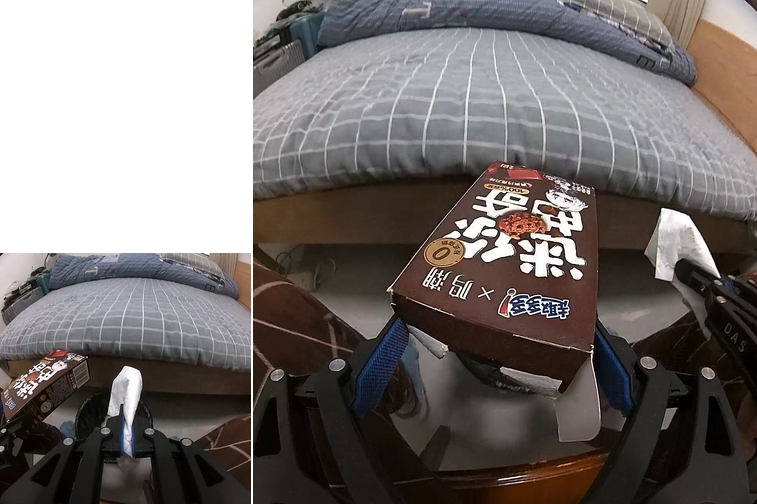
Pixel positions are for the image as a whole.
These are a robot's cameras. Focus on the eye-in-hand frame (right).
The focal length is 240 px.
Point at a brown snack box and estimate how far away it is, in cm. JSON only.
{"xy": [505, 267], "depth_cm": 11.0}
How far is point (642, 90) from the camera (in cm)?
45.6
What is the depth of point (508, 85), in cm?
31.0
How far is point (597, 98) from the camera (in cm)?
32.2
